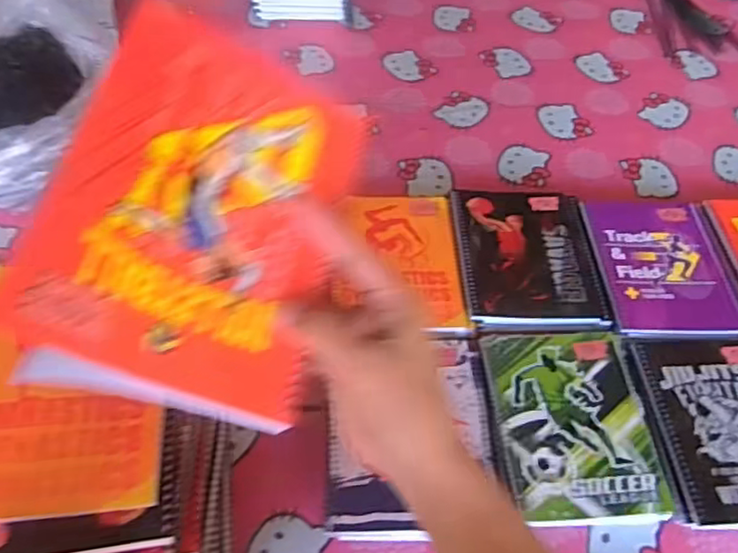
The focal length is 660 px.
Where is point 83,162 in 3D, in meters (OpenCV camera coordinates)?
(-0.136, -0.055, 0.314)

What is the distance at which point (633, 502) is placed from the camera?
628 mm

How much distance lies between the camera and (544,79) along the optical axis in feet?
3.566

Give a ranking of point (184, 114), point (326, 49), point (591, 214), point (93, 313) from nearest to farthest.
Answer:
point (93, 313) → point (184, 114) → point (591, 214) → point (326, 49)

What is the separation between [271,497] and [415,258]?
0.321 m

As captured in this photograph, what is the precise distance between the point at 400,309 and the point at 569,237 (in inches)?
21.36

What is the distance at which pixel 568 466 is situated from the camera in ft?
2.120

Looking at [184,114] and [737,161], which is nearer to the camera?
[184,114]

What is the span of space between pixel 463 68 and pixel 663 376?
613 millimetres

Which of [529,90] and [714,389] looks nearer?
[714,389]

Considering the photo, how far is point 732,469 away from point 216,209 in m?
0.592

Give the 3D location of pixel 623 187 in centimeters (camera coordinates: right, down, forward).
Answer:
(36.1, -12.6, 93.0)

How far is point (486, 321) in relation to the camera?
2.451ft

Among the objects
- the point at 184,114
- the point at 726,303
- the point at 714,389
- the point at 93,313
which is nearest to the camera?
the point at 93,313

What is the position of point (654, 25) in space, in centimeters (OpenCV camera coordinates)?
(52.4, -46.2, 120.5)

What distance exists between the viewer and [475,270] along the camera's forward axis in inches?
30.83

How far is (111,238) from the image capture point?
1.032 feet

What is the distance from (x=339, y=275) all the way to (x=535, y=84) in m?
0.833

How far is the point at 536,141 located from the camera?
991 millimetres

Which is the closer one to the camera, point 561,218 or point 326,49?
point 561,218

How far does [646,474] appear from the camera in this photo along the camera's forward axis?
64.8 cm

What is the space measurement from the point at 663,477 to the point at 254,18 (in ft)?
3.113

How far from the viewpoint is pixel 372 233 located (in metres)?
0.816
